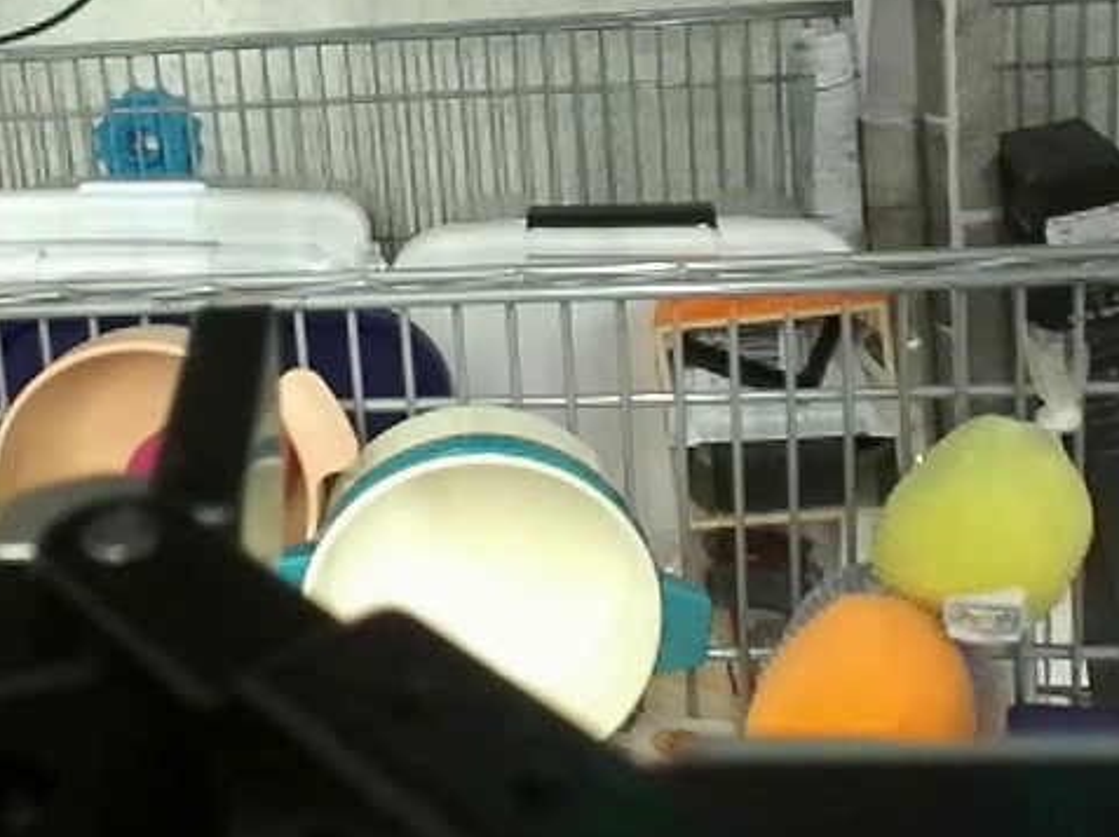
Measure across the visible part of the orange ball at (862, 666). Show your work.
Real span ≈ 6.2 cm
Edges: (770, 664), (967, 670)
Apparent span = √((967 − 770)² + (670 − 664)²) = 197 px
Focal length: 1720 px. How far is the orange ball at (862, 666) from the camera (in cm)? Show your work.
Depth = focal length × real span / apparent span = 1720 × 6.2 / 197 = 54.1 cm
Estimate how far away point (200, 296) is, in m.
0.649
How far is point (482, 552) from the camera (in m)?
0.615
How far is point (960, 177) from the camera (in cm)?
110.9
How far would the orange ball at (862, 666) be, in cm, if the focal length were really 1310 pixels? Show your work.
Depth = focal length × real span / apparent span = 1310 × 6.2 / 197 = 41.2 cm
